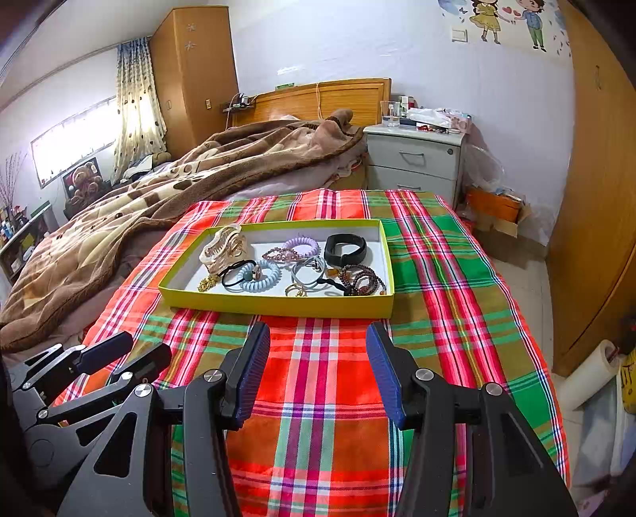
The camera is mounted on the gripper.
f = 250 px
Which lies at a shorter distance from the camera: the grey nightstand at (x=413, y=159) or the spot at (x=253, y=461)? Format: JSON
=> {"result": "spot at (x=253, y=461)"}
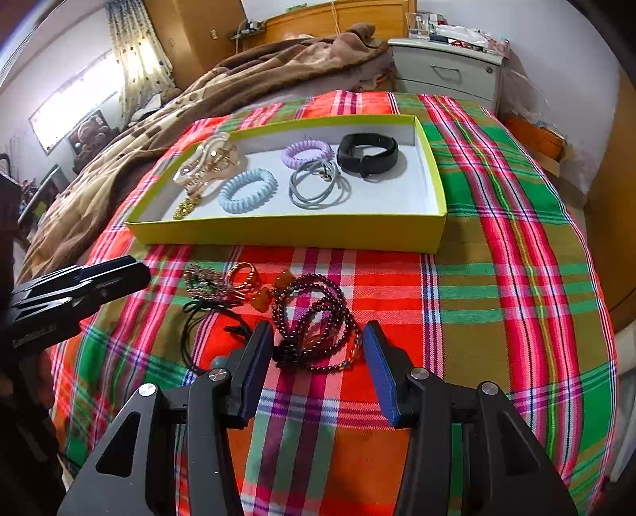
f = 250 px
Which lies at a shorter distance from the camera: the shallow yellow-green box at (x=294, y=232) or the spot at (x=174, y=118)? Format: JSON
=> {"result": "shallow yellow-green box at (x=294, y=232)"}
